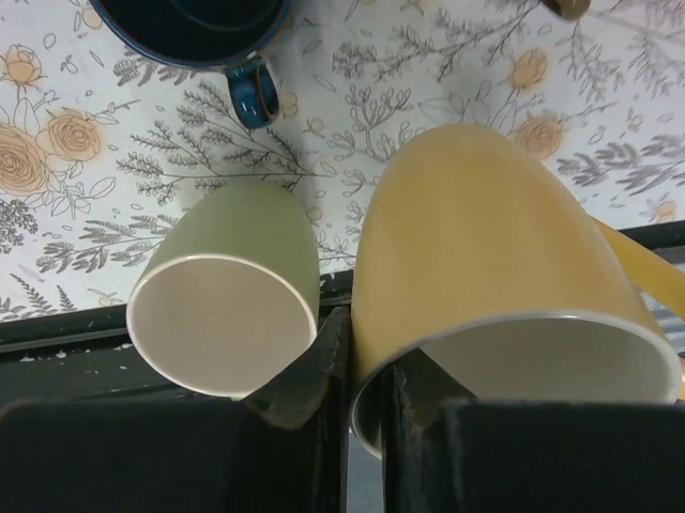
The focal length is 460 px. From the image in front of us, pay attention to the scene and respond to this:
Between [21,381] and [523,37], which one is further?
[21,381]

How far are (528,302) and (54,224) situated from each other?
0.29 meters

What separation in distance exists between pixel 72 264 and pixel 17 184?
2.26 inches

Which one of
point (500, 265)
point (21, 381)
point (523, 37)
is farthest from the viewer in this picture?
point (21, 381)

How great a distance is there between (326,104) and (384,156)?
4.4 cm

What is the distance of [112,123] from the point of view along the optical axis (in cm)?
25.9

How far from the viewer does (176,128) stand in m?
0.26

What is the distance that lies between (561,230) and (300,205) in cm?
18.3

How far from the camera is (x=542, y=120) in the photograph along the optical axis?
10.01 inches

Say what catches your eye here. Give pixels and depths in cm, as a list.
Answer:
- yellow mug [490,246]: 10.4 cm

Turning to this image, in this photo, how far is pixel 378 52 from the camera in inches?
9.33

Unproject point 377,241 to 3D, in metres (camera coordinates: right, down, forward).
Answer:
(0.010, -0.004, 0.127)

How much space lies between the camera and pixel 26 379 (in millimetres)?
362

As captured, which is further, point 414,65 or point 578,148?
point 578,148

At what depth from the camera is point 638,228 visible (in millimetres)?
295

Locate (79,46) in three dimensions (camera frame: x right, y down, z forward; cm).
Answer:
(-13.0, -10.5, 23.8)

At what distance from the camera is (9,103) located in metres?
0.25

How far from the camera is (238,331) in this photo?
241 mm
